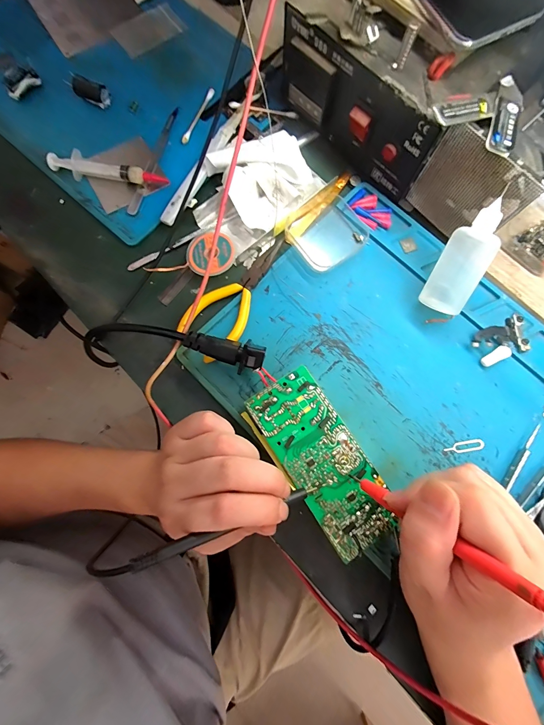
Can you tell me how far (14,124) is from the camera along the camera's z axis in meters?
0.31

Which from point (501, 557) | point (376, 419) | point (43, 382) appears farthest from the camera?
point (43, 382)

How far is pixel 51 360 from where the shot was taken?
107.1 centimetres

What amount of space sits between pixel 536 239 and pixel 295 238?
8.55 inches

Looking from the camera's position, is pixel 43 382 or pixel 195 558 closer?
pixel 195 558

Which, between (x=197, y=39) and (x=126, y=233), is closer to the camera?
(x=126, y=233)

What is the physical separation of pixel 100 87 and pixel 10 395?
1.07m

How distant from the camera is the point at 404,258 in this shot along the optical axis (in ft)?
0.95

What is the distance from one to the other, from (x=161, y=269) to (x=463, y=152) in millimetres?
254

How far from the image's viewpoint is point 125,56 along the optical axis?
327 mm

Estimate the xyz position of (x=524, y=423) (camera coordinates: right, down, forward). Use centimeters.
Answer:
(21.0, 5.1, 26.0)

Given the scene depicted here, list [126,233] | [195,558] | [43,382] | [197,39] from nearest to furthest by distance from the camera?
[126,233] → [197,39] → [195,558] → [43,382]

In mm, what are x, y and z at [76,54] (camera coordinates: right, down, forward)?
(-207, -327, 331)

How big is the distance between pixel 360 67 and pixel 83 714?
0.48 metres

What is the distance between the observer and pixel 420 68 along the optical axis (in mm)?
230

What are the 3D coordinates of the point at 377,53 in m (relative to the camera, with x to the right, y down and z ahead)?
(0.078, -0.229, 0.232)

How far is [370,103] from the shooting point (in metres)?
0.25

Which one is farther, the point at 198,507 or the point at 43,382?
the point at 43,382

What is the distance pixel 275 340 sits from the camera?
10.83 inches

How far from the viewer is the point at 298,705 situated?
85.7 cm

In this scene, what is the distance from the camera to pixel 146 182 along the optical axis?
0.980ft

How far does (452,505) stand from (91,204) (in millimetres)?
369

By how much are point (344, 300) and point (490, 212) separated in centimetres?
12.3
